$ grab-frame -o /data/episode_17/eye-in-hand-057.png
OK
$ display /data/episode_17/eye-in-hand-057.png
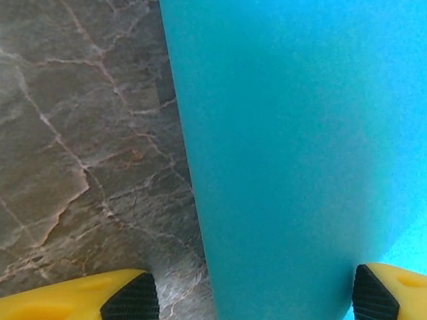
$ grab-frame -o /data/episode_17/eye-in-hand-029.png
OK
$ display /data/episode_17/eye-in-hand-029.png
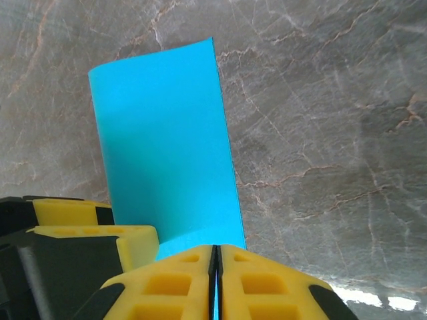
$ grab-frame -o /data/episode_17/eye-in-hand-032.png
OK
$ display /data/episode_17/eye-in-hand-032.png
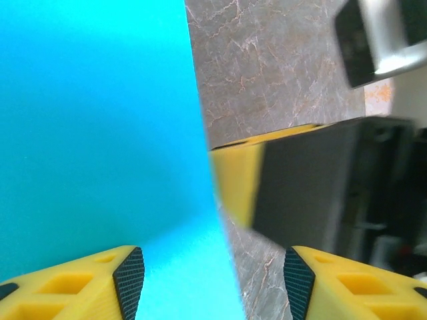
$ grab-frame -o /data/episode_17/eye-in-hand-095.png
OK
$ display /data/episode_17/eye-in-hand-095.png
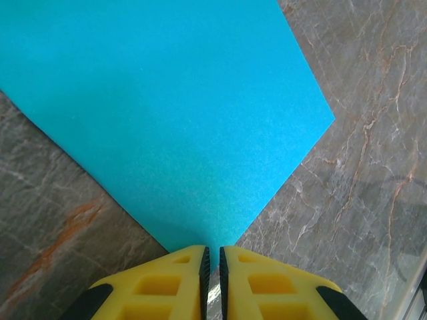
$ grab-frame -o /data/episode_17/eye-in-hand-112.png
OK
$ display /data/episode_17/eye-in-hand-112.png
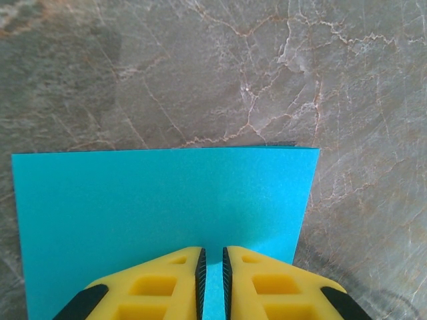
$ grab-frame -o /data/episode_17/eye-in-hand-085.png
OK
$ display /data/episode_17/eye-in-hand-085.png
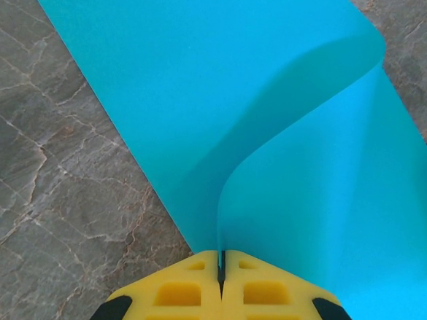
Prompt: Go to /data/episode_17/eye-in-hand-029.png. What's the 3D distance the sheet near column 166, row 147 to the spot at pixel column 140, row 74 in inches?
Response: 1.8

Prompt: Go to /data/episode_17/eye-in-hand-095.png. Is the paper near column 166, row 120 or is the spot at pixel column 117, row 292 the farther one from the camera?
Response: paper near column 166, row 120

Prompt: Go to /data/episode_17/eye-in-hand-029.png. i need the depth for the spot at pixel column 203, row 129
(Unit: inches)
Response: 5.8

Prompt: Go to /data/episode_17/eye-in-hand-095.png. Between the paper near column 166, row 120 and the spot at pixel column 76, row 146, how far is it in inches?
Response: 1.1

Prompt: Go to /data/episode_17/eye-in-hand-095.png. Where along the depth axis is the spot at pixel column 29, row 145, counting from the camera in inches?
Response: 2.5

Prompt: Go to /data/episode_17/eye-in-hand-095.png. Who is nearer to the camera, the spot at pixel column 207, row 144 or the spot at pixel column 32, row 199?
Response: spot at pixel column 32, row 199

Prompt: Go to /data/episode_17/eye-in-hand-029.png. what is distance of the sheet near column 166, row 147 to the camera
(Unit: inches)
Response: 6.1

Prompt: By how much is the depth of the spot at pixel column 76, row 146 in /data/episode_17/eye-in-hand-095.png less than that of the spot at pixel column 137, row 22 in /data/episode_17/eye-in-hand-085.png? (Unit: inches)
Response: 1.1

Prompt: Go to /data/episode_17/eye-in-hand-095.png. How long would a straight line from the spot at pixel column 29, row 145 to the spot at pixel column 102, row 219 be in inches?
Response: 1.1

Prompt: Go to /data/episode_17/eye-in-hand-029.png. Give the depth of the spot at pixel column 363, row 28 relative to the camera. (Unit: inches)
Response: 4.1

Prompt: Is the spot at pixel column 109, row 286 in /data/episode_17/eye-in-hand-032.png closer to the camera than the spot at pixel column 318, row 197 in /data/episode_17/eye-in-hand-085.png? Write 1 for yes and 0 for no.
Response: 1

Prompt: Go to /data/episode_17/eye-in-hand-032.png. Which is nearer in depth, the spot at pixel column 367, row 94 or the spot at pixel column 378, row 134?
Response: spot at pixel column 378, row 134

